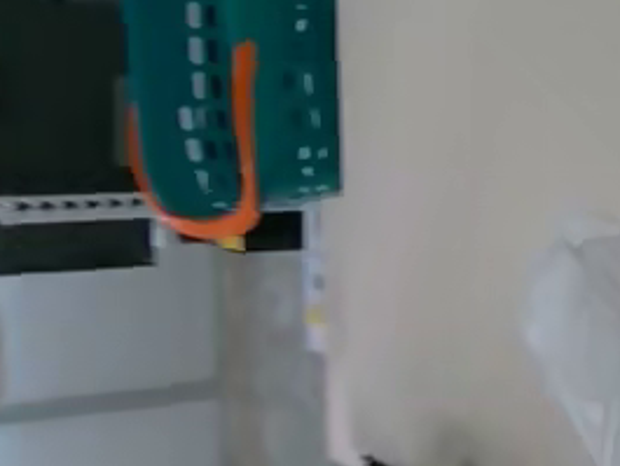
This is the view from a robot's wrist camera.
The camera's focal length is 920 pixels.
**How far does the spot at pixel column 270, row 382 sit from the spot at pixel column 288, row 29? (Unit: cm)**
~182.6 cm

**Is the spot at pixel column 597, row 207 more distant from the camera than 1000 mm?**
no

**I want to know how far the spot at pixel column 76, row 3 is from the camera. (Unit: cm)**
~122.3 cm

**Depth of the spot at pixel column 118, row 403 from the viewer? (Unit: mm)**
~2549 mm

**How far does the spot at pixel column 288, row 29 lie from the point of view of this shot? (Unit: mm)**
~670 mm

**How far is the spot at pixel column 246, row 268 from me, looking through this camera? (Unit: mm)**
~2465 mm

